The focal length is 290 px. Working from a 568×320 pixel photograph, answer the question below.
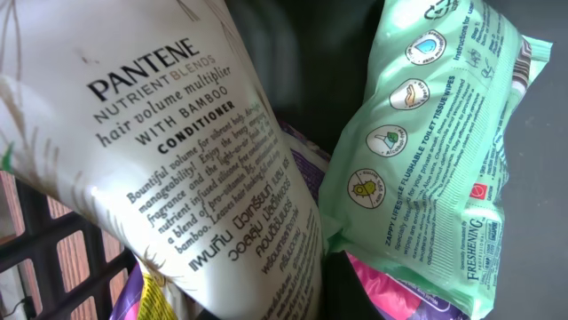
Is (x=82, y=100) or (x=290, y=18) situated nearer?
(x=82, y=100)

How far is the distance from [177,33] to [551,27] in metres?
0.19

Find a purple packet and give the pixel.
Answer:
[386, 289]

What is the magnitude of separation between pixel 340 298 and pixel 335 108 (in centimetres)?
13.3

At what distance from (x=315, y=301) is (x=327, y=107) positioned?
0.13m

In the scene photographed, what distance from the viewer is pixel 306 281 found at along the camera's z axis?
0.218 ft

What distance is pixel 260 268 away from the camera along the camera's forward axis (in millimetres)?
62

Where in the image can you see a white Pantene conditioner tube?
(177, 178)

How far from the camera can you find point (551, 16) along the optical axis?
0.15 meters

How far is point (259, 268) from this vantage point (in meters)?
0.06

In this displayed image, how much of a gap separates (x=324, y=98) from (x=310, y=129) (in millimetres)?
21

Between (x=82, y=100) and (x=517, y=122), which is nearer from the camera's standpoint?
(x=82, y=100)

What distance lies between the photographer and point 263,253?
0.208 ft

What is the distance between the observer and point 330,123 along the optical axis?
18.0 centimetres

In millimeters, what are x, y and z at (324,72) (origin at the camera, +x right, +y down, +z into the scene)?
(24, -53, 175)

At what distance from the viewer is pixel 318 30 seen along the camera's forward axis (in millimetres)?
170

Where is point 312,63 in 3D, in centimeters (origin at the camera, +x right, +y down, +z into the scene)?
(1.7, -5.9, 17.4)

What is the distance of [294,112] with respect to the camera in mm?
182
